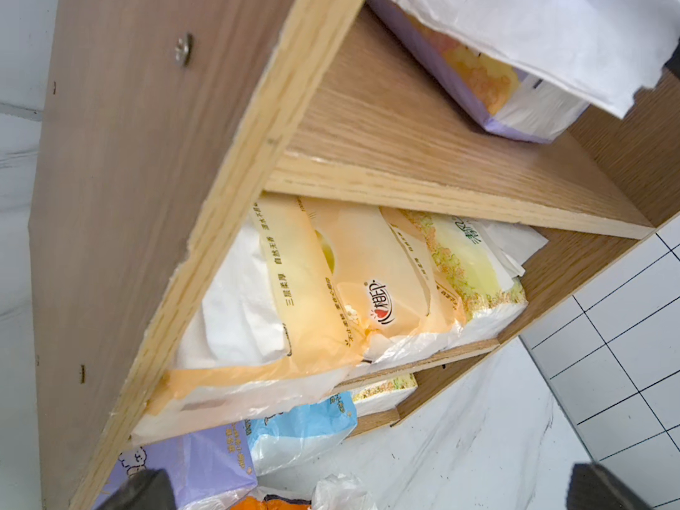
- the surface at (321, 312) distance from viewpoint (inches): 8.3
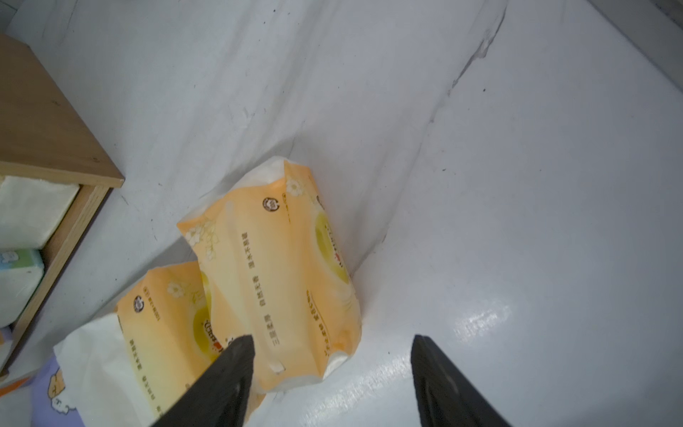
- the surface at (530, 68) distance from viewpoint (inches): 6.8
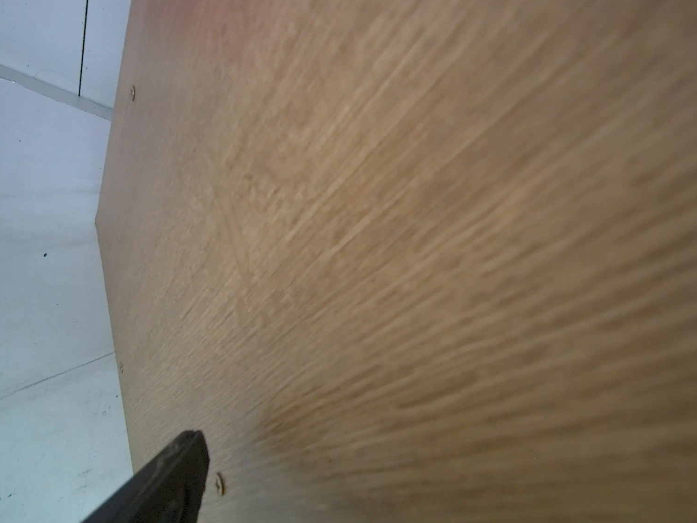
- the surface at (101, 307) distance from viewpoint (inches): 10.6
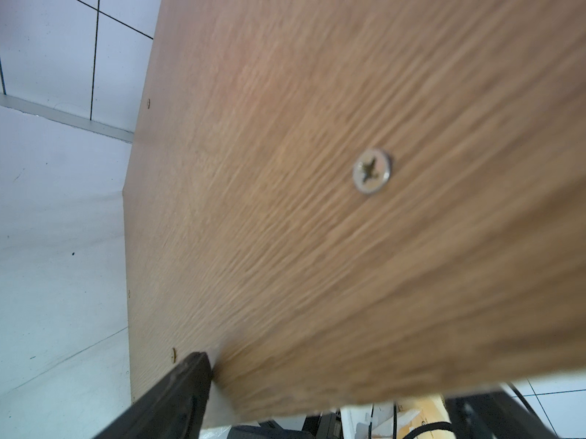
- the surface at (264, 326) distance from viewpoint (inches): 3.0
